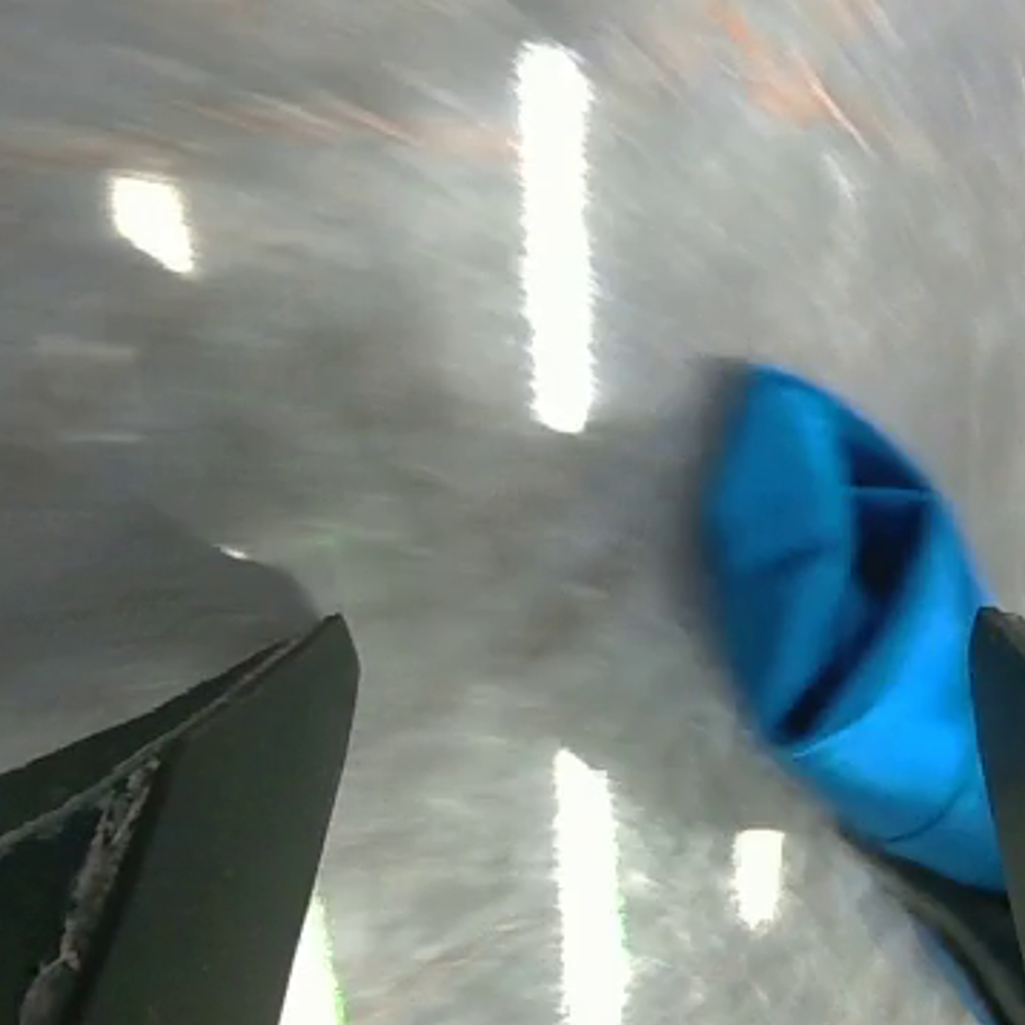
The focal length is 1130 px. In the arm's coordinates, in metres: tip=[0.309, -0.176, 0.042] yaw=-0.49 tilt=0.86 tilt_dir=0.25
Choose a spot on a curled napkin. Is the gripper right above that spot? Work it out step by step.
Curled napkin: at (848, 594)
Spot straight below the gripper: (511, 568)
Offset right in the picture ≈ 0.048 m
Offset up in the picture ≈ -0.009 m
Picture right, in the arm's axes = (cos(yaw), sin(yaw)) = (cos(-0.49), sin(-0.49)) = (0.882, -0.471)
Picture up, in the arm's axes = (-sin(yaw), cos(yaw)) = (0.471, 0.882)
Move = offset right × picture right + offset up × picture up = 0.048 × (0.882, -0.471) + (-0.009) × (0.471, 0.882) = (0.038, -0.031) m
Target = tip + move = (0.309, -0.176) + (0.038, -0.031) = (0.347, -0.207) m
Length of the move = √(0.038² + (-0.031)²) = 0.049 m
Lined up (within 0.02 m)? 0.049 ≥ 0.02, so no
